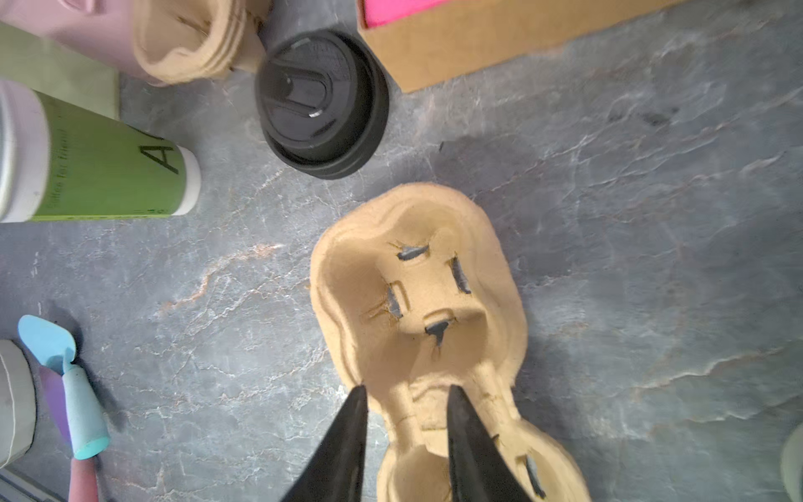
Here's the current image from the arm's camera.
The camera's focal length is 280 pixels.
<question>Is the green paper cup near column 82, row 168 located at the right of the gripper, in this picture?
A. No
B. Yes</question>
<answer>A. No</answer>
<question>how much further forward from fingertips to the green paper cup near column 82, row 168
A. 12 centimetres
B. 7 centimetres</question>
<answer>A. 12 centimetres</answer>
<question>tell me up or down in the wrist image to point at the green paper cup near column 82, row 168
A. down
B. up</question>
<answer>B. up</answer>
